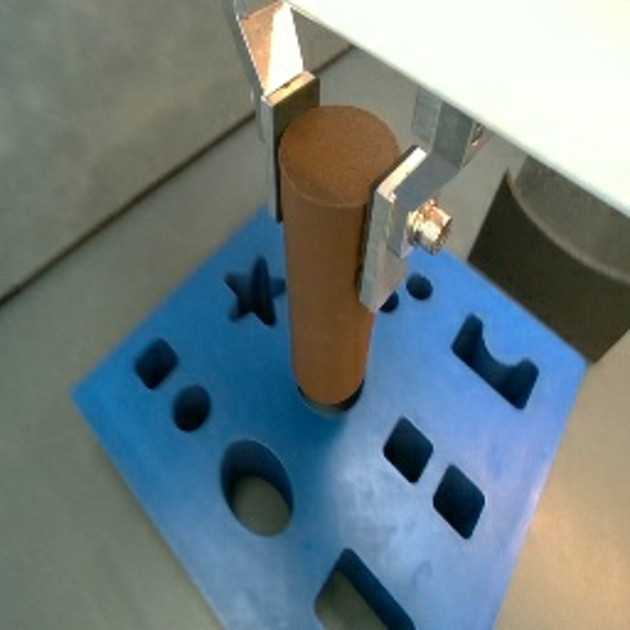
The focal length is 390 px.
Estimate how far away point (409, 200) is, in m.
0.11
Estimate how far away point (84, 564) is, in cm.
22.8
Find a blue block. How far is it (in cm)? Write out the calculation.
Pixel: (424, 493)
Endpoints: (107, 357), (533, 511)
Apparent size = sqrt((533 - 107)^2 + (511 - 357)^2) = 453 px
Actual size ≈ 25.1 cm
Distance = focal length * actual size / apparent size = 390 * 25.1 / 453 = 21.6 cm
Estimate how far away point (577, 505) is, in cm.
25.6
